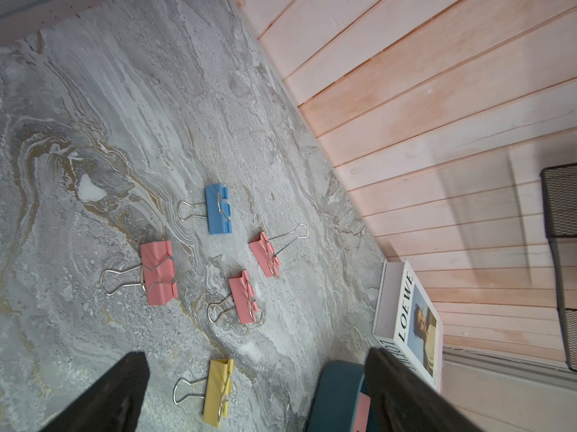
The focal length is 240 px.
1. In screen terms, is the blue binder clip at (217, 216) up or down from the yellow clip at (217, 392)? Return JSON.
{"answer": "up"}
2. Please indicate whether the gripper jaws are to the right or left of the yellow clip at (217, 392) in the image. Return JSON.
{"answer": "right"}
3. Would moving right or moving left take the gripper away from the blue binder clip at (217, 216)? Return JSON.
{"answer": "right"}
